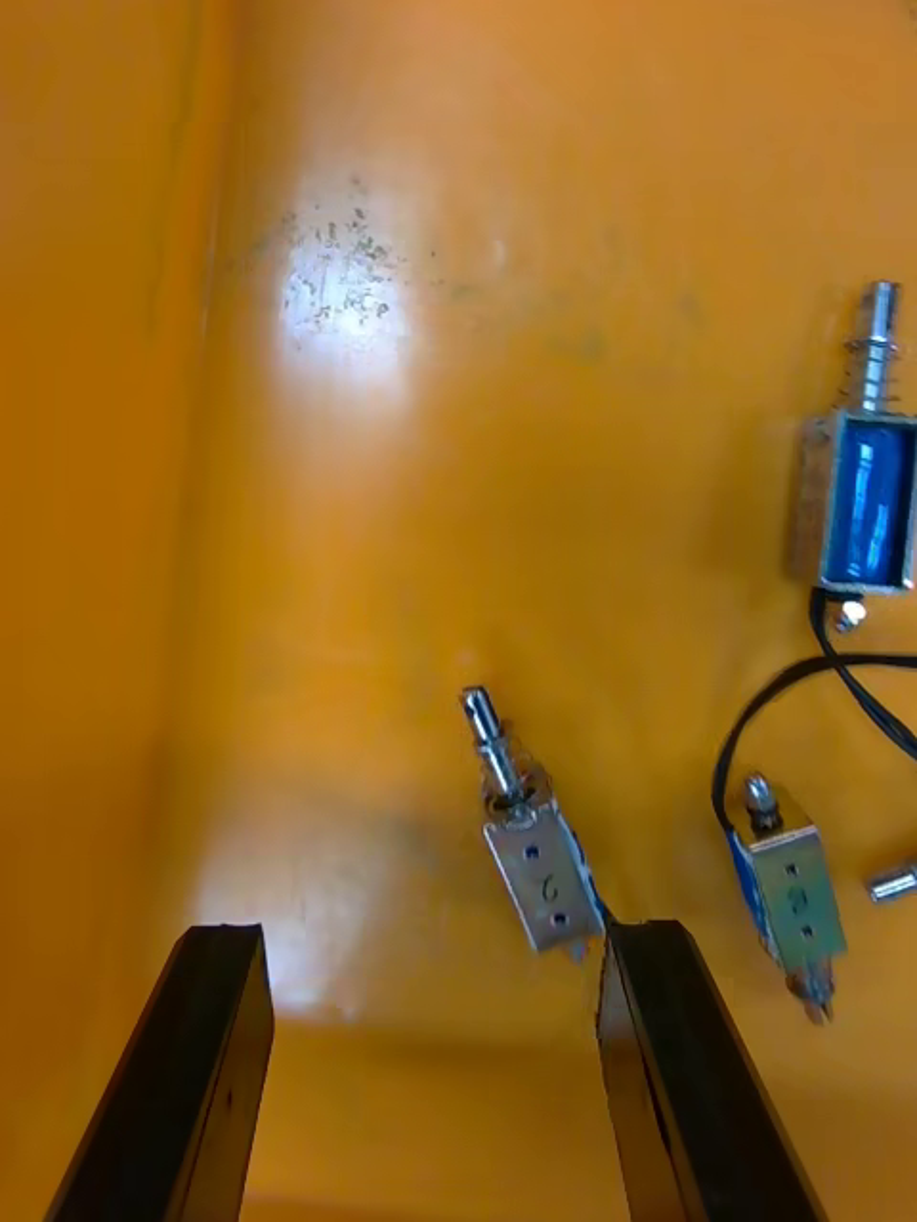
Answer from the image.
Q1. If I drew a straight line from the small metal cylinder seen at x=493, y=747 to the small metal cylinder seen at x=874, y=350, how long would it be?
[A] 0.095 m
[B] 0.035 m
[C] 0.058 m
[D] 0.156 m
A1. A

